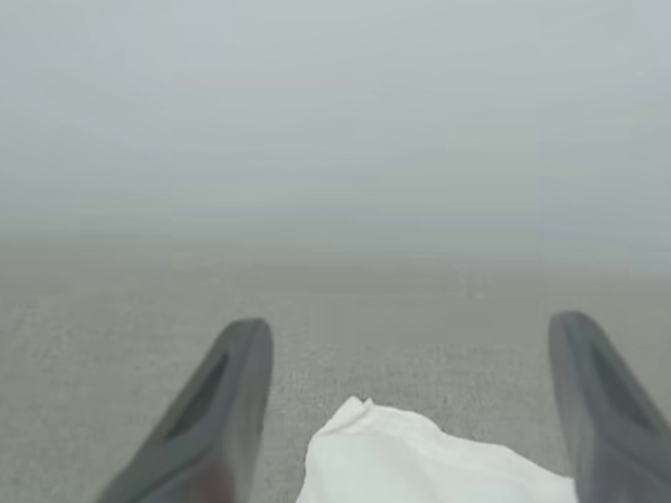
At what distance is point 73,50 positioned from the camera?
0.527 m

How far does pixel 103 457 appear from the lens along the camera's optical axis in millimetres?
305

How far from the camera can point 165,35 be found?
1.700 ft

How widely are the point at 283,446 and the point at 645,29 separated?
40.8cm

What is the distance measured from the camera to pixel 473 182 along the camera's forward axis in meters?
0.586

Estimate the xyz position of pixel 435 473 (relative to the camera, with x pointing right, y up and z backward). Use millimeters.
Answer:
(43, -96, -300)

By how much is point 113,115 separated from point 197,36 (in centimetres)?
9.1

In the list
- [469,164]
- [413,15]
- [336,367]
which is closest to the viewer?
[336,367]

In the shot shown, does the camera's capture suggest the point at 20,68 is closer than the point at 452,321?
No

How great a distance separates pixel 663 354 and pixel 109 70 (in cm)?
42.1

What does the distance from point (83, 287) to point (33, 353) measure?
0.057 meters

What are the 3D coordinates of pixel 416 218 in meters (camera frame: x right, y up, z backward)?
(0.070, 0.029, -0.608)

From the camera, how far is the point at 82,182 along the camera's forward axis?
23.32 inches

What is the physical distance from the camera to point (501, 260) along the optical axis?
0.635 m

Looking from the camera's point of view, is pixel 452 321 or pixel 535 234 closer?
pixel 452 321

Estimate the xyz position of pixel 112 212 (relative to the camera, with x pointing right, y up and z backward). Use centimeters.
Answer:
(-17.8, 3.1, -60.8)

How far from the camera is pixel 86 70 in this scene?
536 millimetres

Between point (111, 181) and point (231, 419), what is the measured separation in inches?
21.00

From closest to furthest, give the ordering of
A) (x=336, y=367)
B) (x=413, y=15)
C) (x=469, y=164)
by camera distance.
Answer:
(x=336, y=367), (x=413, y=15), (x=469, y=164)

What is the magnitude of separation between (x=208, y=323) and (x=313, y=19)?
24.1 cm

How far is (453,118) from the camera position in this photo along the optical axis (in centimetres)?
55.1

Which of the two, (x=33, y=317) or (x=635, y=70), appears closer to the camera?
(x=33, y=317)

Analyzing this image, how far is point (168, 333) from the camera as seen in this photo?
1.232 ft
